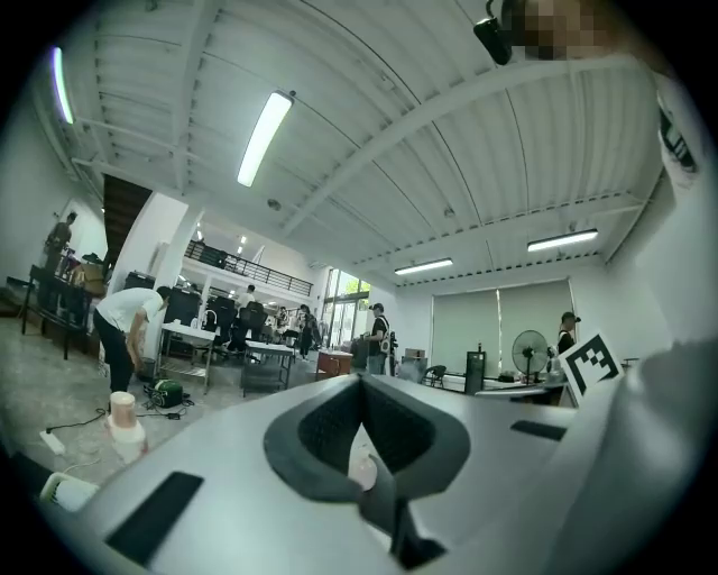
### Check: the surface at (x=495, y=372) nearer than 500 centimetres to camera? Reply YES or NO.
YES

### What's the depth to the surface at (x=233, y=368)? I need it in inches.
90.5 inches

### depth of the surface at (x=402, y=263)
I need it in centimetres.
393.4 centimetres

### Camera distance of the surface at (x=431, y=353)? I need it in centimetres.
438.4 centimetres

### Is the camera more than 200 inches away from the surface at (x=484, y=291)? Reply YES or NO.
NO

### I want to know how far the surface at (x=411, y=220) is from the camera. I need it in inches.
99.2 inches

